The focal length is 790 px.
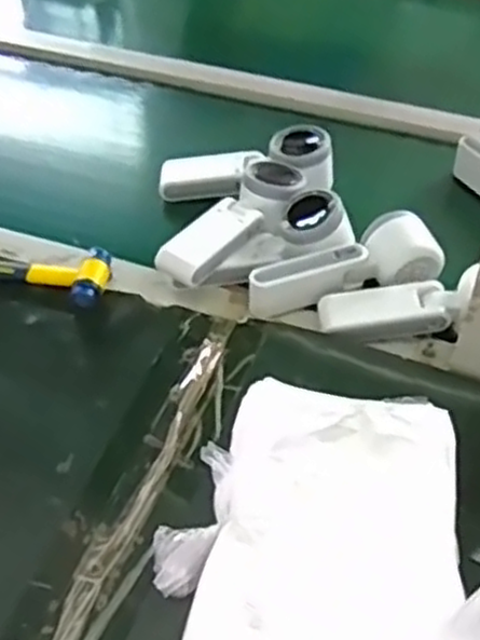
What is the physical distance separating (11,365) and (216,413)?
178 mm

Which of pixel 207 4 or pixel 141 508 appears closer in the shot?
pixel 141 508

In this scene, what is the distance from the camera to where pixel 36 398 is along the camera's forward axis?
2.046 ft

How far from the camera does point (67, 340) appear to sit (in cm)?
66.7

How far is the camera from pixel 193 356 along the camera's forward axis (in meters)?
0.644

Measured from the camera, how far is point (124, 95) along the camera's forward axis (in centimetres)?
190.9

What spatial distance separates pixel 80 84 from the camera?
1.909m

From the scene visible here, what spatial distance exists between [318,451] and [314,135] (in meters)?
0.353

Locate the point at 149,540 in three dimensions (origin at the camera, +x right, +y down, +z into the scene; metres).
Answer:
(-0.062, 0.150, 0.527)

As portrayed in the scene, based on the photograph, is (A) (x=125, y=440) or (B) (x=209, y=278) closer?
(A) (x=125, y=440)

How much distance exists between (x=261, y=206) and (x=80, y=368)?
0.220m

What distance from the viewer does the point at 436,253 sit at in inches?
26.24

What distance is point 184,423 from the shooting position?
59.4 cm

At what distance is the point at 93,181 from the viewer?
1195mm

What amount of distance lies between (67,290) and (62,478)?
185 mm

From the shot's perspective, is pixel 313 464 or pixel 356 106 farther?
pixel 356 106

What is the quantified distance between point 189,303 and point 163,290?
0.025m

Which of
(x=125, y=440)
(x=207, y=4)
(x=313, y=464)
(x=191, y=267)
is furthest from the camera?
(x=207, y=4)

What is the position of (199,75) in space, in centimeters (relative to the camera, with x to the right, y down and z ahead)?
(-4.9, -29.2, 98.7)

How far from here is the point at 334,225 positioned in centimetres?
68.4

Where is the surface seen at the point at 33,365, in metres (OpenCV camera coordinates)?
(-0.168, 0.038, 0.645)

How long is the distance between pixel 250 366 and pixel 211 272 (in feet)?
0.333

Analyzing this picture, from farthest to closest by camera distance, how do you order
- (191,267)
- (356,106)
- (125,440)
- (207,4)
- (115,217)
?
1. (207,4)
2. (115,217)
3. (356,106)
4. (191,267)
5. (125,440)
